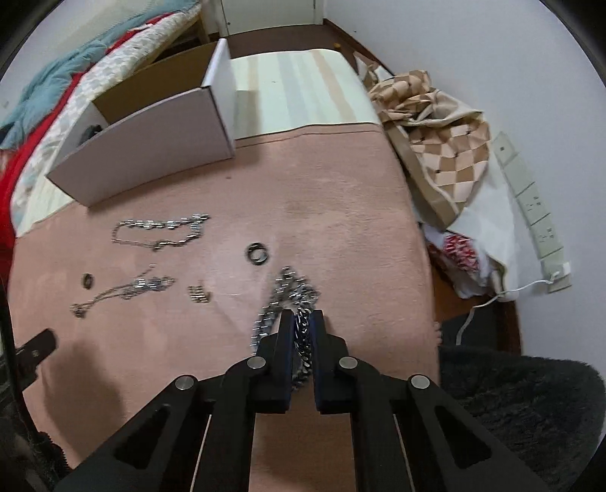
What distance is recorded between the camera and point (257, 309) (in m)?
0.134

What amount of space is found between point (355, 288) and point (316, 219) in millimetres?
52

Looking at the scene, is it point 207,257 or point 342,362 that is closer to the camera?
point 342,362

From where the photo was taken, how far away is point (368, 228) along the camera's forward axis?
15.0 centimetres

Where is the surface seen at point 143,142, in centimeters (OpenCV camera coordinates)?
(-11.7, -8.5, 12.9)

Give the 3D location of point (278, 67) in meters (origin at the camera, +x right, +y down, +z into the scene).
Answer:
(-0.029, -0.240, 0.222)

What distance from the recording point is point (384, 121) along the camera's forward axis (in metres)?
0.460

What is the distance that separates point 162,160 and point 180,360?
0.151 m

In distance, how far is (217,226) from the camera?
0.153 m

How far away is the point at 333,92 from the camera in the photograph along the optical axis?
0.647 feet

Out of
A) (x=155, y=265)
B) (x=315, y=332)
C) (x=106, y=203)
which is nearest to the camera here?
(x=315, y=332)

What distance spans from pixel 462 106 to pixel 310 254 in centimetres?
66.4

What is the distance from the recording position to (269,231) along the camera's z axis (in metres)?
0.150

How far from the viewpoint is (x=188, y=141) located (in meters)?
0.144

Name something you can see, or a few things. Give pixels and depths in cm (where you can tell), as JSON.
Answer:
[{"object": "thin silver chain", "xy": [163, 229]}, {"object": "thick silver chain bracelet", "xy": [292, 295]}, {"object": "small ring", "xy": [87, 281]}, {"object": "pink mat", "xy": [341, 197], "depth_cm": 15.8}, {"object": "open white cardboard box", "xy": [152, 148], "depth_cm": 13.7}, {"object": "dark ring", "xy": [258, 254]}]

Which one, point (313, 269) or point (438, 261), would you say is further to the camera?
point (438, 261)

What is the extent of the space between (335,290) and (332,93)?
19.8 cm

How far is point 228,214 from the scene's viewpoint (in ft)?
0.510
